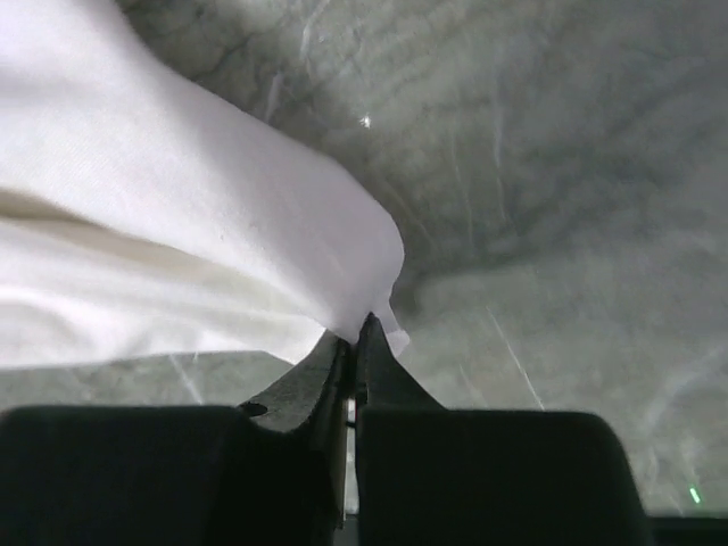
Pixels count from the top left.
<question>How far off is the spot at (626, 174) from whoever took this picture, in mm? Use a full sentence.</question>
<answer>The camera sees the spot at (626, 174) at a depth of 118mm.</answer>
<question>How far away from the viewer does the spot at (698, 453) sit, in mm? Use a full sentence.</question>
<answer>The camera's distance to the spot at (698, 453) comes out to 191mm.</answer>
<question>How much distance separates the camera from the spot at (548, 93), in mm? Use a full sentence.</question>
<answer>The distance from the camera to the spot at (548, 93) is 108mm.</answer>
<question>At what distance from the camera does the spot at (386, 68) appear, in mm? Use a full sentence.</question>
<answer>Measured from the camera, the spot at (386, 68) is 112mm away.</answer>
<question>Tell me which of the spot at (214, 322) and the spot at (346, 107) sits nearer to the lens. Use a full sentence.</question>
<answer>Between the spot at (214, 322) and the spot at (346, 107), the one that comes first in depth is the spot at (346, 107).</answer>
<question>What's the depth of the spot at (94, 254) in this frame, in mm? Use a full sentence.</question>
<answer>From where the picture was taken, the spot at (94, 254) is about 159mm away.</answer>
